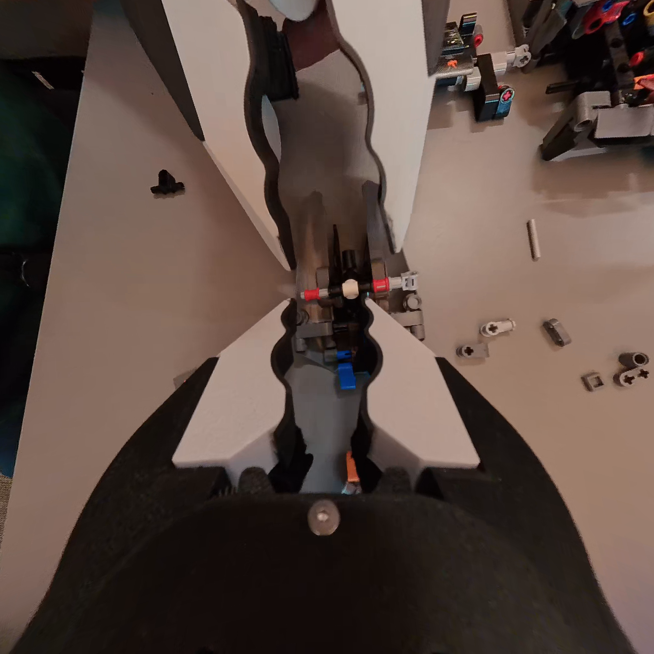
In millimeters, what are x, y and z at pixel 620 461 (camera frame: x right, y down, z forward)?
(149, 68, 139)

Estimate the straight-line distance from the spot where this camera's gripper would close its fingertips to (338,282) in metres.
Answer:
0.016

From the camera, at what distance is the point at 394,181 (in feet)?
0.362

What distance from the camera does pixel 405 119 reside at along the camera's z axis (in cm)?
9.8

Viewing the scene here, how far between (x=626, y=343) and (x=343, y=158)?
7.81 inches

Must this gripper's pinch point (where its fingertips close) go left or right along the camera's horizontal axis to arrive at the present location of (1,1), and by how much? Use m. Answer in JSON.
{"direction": "left", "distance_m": 0.420}

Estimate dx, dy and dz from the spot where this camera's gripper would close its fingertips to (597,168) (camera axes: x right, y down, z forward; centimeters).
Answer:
(16.0, -7.9, 1.1)

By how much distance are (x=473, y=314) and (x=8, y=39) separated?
626 millimetres

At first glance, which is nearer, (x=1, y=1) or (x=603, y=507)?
(x=603, y=507)

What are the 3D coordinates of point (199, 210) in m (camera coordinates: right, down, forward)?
(-0.092, -0.084, 0.197)

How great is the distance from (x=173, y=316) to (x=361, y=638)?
191 mm

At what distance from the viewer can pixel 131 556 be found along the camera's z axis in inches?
1.74

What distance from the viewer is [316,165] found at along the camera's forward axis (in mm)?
190

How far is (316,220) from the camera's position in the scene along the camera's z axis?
175mm

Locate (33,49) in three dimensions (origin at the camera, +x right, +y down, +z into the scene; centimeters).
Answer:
(-35.7, -33.8, 33.4)

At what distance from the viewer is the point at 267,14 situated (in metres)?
0.214

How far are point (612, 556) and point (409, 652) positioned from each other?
174 millimetres

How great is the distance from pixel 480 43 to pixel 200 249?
0.231 metres

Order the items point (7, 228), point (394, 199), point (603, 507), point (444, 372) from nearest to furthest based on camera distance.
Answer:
point (444, 372)
point (394, 199)
point (603, 507)
point (7, 228)

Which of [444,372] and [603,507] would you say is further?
[603,507]

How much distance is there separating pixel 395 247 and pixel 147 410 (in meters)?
0.182

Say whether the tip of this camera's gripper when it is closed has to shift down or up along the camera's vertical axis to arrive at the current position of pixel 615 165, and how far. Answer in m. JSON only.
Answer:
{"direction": "up", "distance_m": 0.081}

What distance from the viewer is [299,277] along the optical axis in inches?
6.45

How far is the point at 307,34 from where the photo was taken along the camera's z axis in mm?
123

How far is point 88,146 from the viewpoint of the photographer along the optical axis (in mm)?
219

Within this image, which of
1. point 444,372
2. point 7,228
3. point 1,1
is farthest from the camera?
point 1,1

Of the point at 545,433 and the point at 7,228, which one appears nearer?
the point at 545,433
